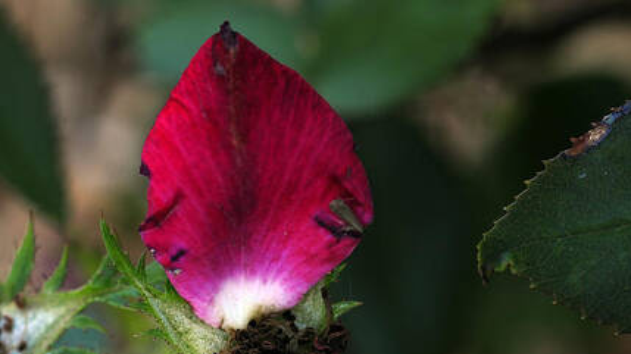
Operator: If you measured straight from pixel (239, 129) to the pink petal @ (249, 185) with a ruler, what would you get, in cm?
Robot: 0.6 centimetres
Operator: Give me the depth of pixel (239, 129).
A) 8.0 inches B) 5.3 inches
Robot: B)
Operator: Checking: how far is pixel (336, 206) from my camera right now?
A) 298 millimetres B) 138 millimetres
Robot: B)
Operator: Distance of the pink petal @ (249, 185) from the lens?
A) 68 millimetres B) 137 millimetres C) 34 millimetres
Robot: B)
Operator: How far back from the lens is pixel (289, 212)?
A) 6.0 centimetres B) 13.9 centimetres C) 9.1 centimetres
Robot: B)
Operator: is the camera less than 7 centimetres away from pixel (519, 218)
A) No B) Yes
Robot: A)
